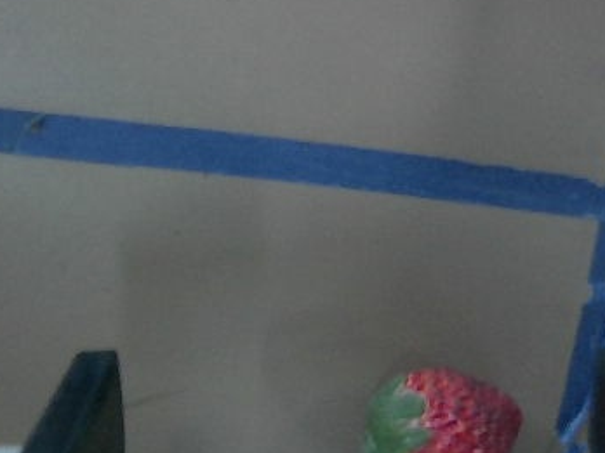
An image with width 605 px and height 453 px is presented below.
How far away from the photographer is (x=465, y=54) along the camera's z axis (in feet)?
0.603

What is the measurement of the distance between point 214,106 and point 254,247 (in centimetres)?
3.4

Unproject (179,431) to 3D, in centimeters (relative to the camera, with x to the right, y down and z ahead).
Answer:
(-2.9, 4.9, 19.7)

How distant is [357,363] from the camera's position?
0.199 metres

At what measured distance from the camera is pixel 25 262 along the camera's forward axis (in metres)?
0.184

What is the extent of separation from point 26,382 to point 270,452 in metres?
0.060

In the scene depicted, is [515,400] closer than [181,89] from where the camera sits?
No

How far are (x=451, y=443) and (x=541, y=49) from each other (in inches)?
3.59

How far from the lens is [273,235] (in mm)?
189

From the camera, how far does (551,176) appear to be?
19.3cm

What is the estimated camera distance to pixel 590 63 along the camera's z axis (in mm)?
188

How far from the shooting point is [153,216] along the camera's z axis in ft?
0.605

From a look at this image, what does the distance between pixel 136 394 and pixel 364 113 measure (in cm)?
8.5

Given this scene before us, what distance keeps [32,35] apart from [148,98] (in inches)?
1.10

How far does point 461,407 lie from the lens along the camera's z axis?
0.185 m

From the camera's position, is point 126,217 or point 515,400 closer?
point 126,217

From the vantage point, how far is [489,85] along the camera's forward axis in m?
0.186

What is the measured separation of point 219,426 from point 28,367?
0.047m

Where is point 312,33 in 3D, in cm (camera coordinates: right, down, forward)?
(0.2, -4.3, 17.9)

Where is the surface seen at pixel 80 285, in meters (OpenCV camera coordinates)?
(-0.051, 0.013, 0.186)
